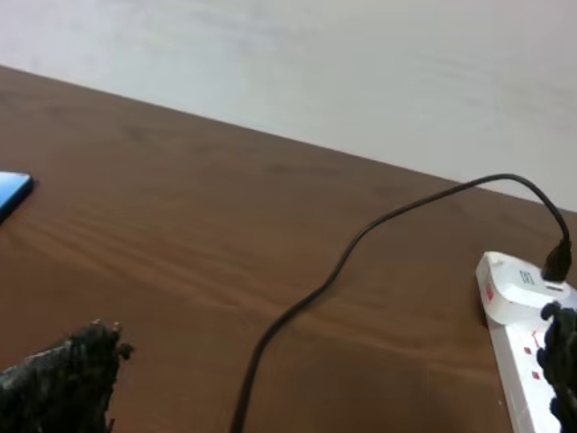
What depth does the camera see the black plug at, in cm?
~33.4 centimeters
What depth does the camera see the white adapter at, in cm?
~32.8 centimeters
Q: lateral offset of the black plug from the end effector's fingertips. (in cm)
18.6 centimeters to the right
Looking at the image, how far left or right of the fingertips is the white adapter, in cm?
14.9 centimeters to the right
